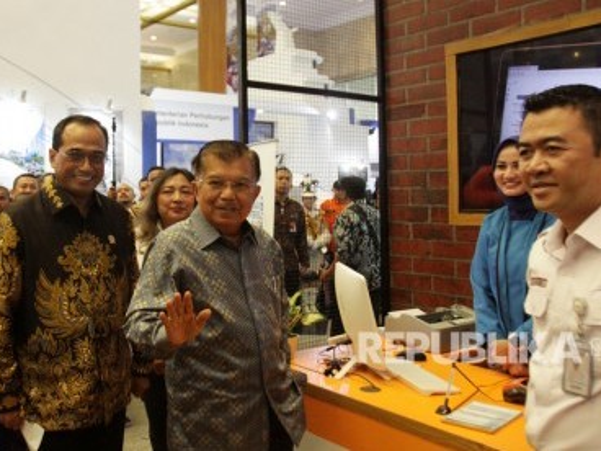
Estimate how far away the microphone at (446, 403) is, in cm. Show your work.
Edge pixels: (435, 412), (471, 379)
Physical size parallel to the image plane ≈ 15.7 cm
Apparent size = √((471 − 435)² + (412 − 379)²) = 49 px
Focal length ≈ 640 px
Depth = focal length × physical size ÷ apparent size = 640 × 15.7 ÷ 49 = 205.1 cm
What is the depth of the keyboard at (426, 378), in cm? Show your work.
Edge pixels: (388, 357), (451, 393)
Physical size parallel to the image plane ≈ 25.7 cm
Apparent size = √((451 − 388)² + (393 − 357)²) = 73 px
Depth = focal length × physical size ÷ apparent size = 640 × 25.7 ÷ 73 = 225.3 cm
